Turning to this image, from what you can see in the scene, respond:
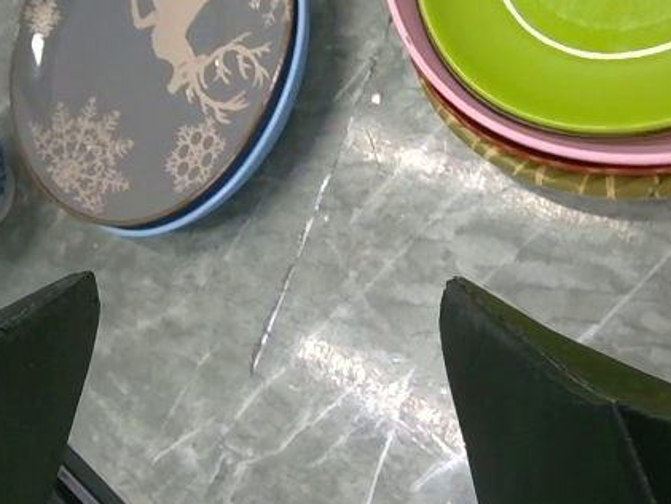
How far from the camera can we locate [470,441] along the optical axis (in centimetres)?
12.7

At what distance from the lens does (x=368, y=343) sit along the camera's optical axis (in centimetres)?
28.7

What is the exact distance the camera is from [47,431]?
0.385 ft

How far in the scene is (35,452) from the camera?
4.44 inches

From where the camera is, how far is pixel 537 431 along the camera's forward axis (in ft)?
0.31

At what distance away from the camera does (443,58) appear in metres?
0.24

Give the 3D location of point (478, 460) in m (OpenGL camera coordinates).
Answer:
(0.027, -0.039, -0.123)

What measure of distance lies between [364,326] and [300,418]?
5.5cm

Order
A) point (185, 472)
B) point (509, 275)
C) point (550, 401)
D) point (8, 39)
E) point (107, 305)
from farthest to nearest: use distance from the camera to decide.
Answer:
point (8, 39)
point (107, 305)
point (185, 472)
point (509, 275)
point (550, 401)

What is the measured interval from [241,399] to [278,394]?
0.02 meters

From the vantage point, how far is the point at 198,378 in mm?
336

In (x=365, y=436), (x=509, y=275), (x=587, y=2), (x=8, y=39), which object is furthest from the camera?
(x=8, y=39)

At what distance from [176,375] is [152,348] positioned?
0.081 feet

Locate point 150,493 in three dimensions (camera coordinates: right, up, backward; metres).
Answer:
(-0.102, -0.133, -0.344)

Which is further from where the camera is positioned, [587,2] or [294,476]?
[294,476]

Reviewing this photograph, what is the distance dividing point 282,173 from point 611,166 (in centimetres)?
16.5

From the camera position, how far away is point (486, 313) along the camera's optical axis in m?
0.12

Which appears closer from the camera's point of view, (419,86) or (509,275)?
(509,275)

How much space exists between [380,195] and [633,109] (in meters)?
0.12

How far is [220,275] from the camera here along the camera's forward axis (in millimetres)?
336

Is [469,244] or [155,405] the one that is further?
[155,405]

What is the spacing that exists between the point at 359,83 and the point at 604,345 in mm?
160

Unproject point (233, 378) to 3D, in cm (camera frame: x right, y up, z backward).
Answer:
(-5.3, -6.5, -32.4)
